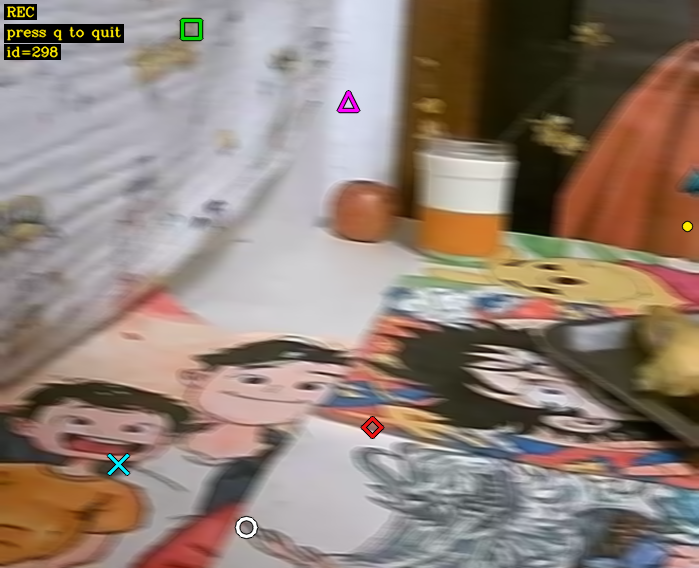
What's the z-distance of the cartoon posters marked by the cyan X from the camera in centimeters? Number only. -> 28.7
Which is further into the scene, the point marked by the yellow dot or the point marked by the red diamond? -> point marked by the yellow dot
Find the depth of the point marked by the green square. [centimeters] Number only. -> 41.0
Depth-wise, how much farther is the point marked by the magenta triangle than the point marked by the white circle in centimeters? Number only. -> 56.1
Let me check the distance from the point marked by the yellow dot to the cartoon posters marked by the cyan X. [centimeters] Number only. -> 86.2
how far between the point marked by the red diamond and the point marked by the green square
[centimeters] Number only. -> 23.9
